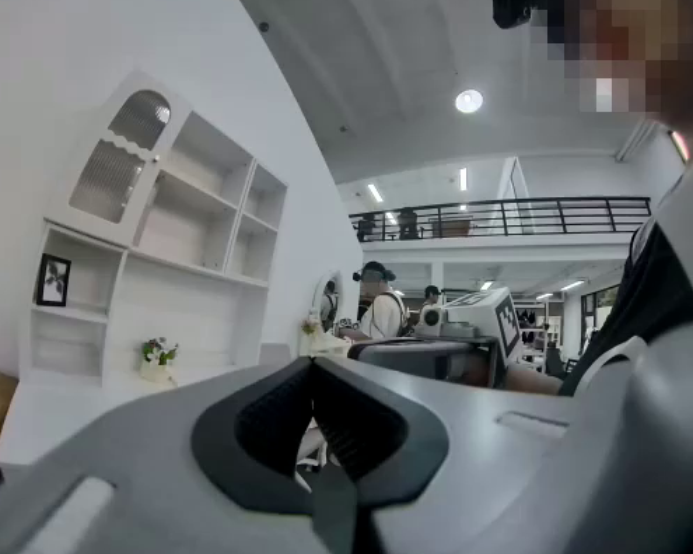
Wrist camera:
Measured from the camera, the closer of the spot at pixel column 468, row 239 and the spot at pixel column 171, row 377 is the spot at pixel column 171, row 377.
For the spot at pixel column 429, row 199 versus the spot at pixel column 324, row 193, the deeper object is the spot at pixel column 429, row 199.
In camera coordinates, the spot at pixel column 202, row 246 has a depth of 93 centimeters.
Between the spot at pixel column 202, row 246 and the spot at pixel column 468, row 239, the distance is 458 centimeters.
